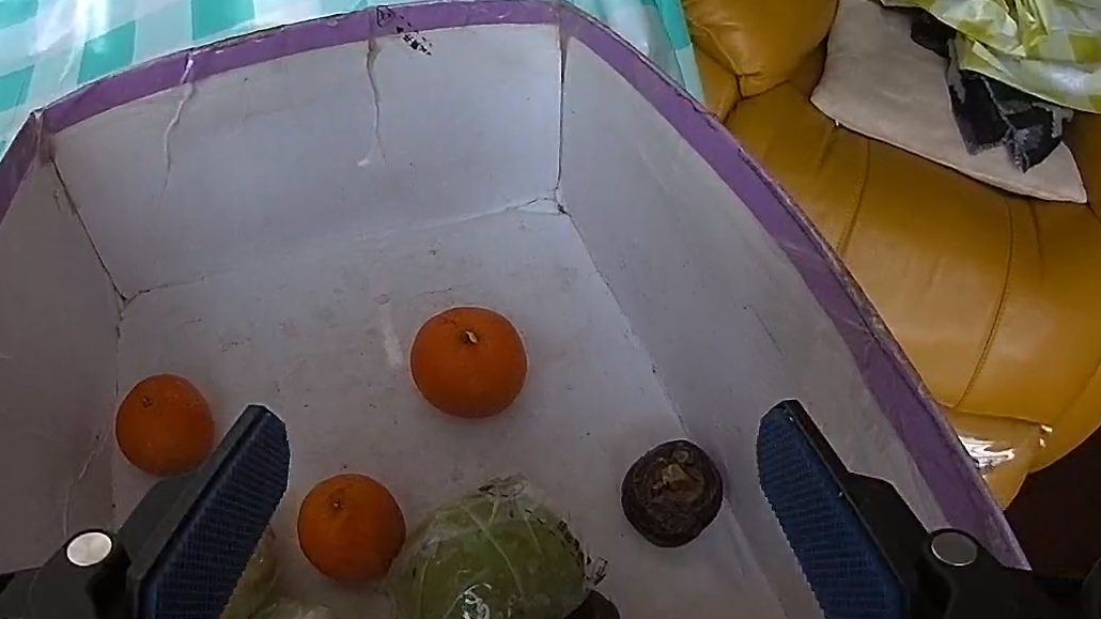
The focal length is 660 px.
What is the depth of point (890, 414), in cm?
14.2
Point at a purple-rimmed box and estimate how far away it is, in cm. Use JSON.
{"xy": [265, 44], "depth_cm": 25.3}
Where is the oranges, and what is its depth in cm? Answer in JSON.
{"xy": [468, 361], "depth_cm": 23.9}
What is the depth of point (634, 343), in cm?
28.6
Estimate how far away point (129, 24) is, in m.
0.486
